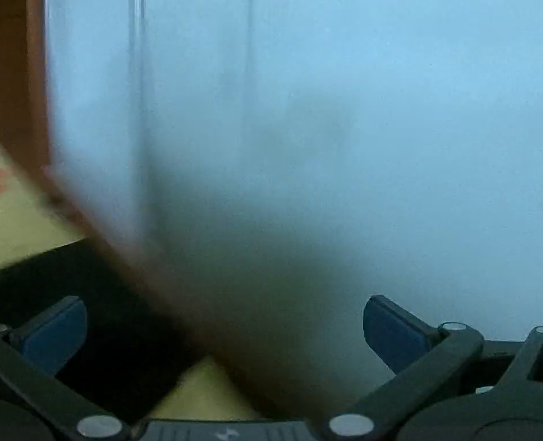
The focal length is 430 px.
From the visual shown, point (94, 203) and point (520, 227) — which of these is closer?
point (520, 227)

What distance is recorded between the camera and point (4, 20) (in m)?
1.868

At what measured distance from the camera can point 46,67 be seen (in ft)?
4.154

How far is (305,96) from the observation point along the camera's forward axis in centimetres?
50.2

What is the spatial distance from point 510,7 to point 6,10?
248.6 centimetres

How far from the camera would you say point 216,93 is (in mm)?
626

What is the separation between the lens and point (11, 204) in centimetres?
32.3

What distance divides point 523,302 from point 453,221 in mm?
117

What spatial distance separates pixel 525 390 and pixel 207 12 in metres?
0.627

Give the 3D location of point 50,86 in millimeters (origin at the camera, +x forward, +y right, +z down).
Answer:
(1272, -747, -456)

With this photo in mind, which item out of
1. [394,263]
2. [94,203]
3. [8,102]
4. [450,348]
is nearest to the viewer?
[450,348]

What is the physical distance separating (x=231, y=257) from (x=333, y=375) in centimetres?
26.7

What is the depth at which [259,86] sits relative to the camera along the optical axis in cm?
55.3

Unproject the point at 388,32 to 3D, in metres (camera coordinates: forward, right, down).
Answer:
(0.394, 0.122, -0.188)

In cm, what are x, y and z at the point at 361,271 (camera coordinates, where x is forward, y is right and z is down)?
(53.7, 11.5, 6.5)

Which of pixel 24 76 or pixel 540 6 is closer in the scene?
pixel 540 6

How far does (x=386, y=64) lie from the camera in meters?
0.409

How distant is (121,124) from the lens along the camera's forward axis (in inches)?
36.23

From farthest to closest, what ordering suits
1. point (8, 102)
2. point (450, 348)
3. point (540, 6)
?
point (8, 102), point (540, 6), point (450, 348)

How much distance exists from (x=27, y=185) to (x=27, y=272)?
0.149 metres

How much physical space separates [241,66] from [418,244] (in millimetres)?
331

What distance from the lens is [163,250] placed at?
95.4cm

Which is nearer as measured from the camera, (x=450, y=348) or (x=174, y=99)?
(x=450, y=348)
